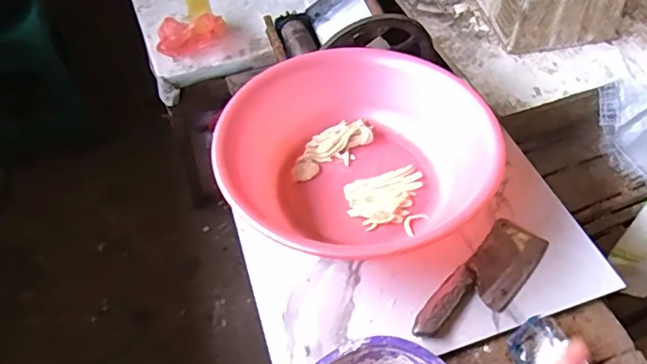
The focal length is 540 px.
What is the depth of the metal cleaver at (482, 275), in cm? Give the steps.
Edge pixels: (522, 227), (426, 337)
Actual span ≈ 20.3 cm
Span in the image = sqrt((522 - 426)^2 + (337 - 227)^2) = 146 px
Depth = focal length * actual span / span in the image = 540 * 20.3 / 146 = 75.1 cm
